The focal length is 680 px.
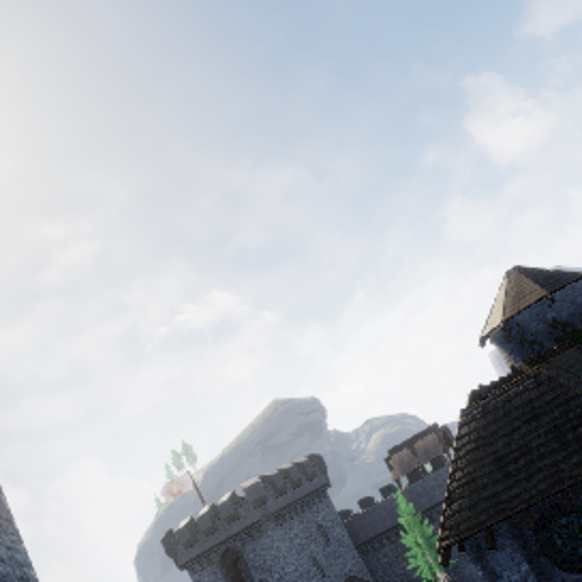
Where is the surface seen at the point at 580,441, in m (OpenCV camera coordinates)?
(8.19, 4.24, 18.35)

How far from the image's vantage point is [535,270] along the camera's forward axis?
3264 centimetres

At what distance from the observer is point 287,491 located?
58.7m

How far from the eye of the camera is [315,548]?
57881mm

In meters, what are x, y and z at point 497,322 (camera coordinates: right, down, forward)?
(10.02, 1.51, 31.76)

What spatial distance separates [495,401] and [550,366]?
7.13ft

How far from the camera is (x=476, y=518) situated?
19.6 meters

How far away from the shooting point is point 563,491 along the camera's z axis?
18.2 m

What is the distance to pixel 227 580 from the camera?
57.7 m

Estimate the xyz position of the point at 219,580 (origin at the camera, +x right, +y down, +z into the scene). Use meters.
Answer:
(-5.54, 24.19, 57.97)

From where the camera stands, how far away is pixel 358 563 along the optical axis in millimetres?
61046

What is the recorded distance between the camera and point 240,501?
56.3m

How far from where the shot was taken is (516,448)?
64.7 feet
